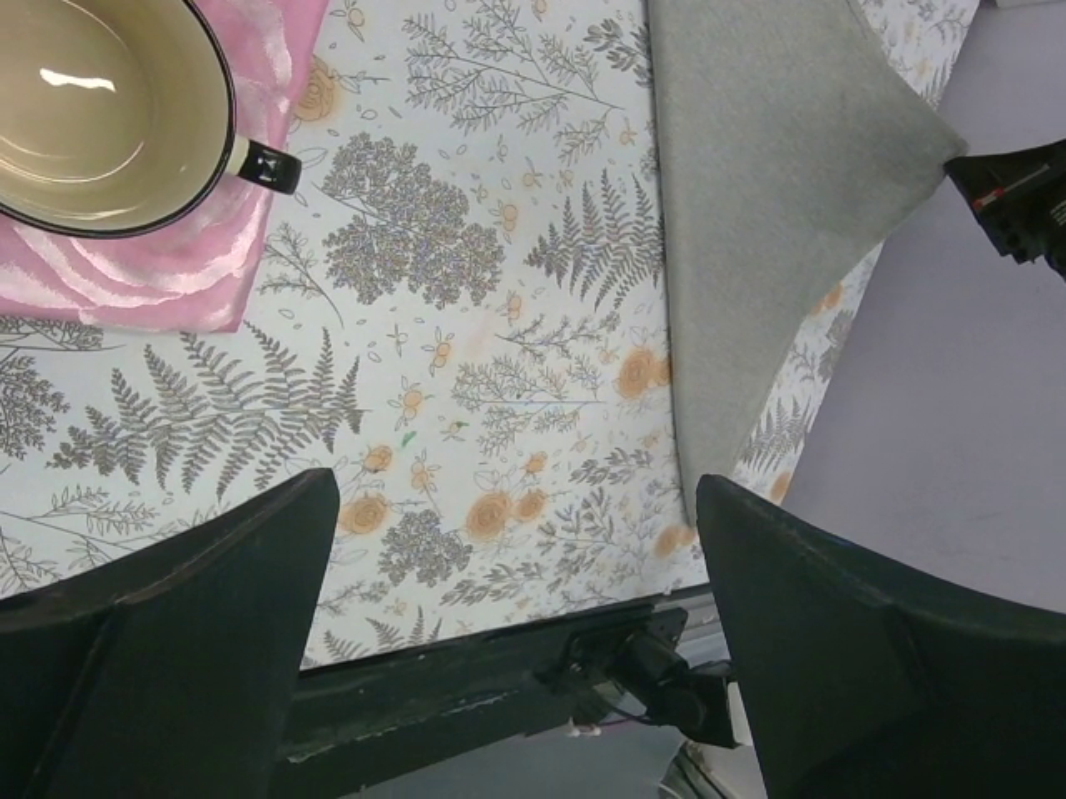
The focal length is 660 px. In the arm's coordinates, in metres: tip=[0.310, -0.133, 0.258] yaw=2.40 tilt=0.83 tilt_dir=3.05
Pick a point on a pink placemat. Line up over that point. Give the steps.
Pink placemat: pixel (184, 275)
Where the gripper would land: (208, 300)
Gap right in the image ≈ -0.009 m
Gap up in the image ≈ 0.012 m
Image right, in the arm's axes = (cos(yaw), sin(yaw)) = (cos(2.40), sin(2.40)) = (-0.737, 0.675)
Image up, in the arm's axes = (-sin(yaw), cos(yaw)) = (-0.675, -0.737)
Move = gap right · image right + gap up · image up = -0.009 · (-0.737, 0.675) + 0.012 · (-0.675, -0.737) = (-0.001, -0.015) m
Target = tip + move = (0.310, -0.133) + (-0.001, -0.015) = (0.309, -0.148) m
Length of the move = √((-0.001)² + (-0.015)²) = 0.015 m
Lined up before the move (within 0.02 m)? 0.015 < 0.02, so yes
